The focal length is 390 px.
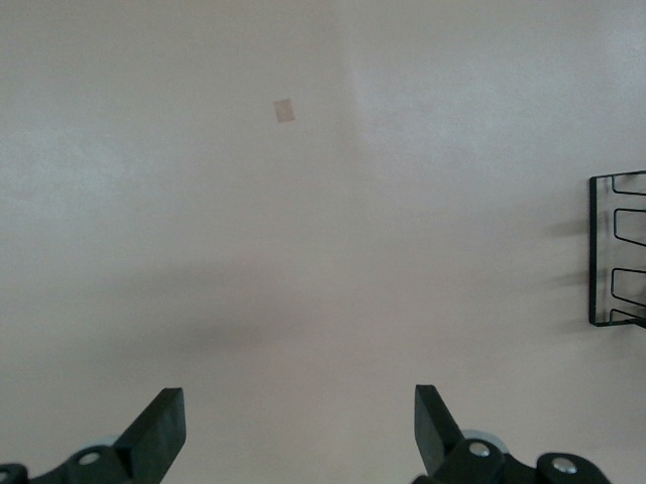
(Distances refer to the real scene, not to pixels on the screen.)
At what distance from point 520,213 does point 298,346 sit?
0.38 metres

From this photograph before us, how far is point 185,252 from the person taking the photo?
571 millimetres

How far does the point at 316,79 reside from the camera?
1.762 ft

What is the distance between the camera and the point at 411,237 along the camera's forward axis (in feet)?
1.88

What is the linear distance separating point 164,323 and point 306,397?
24.6 cm

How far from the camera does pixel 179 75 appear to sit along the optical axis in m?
0.53

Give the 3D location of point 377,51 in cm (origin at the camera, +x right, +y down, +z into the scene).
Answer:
(7.0, -26.6, 53.3)

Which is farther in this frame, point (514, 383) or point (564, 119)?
point (514, 383)

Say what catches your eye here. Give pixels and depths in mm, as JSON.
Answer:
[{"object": "holder", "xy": [593, 252], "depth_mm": 576}]

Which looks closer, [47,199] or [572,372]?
[47,199]

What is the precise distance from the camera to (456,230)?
57.1 cm

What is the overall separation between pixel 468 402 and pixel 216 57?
0.63 metres

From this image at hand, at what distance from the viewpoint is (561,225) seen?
570mm

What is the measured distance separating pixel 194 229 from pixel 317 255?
18.3cm

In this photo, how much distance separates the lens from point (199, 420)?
0.61 metres

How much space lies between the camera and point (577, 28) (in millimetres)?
530

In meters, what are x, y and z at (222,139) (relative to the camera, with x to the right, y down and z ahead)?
(-0.145, -0.150, 0.548)
